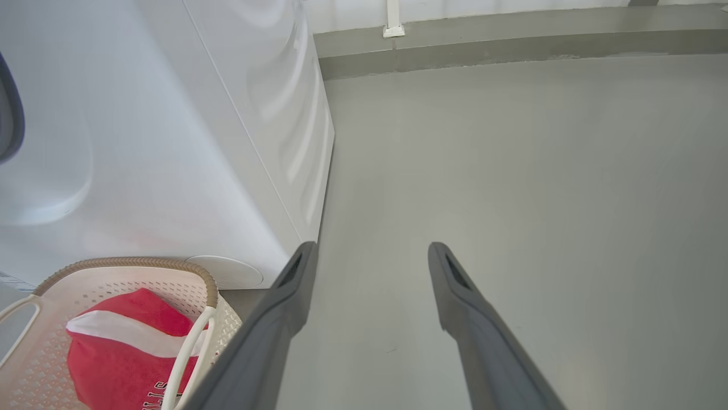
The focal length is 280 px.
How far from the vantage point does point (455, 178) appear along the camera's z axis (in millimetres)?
599

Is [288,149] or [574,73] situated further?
[574,73]

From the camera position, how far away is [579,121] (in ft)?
2.177

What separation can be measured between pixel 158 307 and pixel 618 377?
644mm

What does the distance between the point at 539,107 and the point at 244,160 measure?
2.539ft

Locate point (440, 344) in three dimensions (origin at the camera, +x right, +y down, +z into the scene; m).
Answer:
(0.110, 0.163, 0.400)

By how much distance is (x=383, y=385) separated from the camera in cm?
37.7

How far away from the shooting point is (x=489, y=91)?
799 millimetres

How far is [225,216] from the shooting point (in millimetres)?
305

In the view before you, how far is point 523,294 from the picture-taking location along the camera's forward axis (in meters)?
0.429

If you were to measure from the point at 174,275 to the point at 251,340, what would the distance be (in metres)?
0.387

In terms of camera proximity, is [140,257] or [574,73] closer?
[140,257]

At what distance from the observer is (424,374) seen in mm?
378

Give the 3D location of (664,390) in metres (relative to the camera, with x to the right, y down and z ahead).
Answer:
(0.375, 0.198, 0.325)

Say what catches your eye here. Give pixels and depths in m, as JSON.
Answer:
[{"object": "basket", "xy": [113, 274], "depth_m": 0.395}]

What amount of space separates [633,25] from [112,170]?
1.349 metres

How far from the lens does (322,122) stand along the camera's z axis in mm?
606

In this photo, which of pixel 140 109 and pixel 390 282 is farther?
pixel 390 282
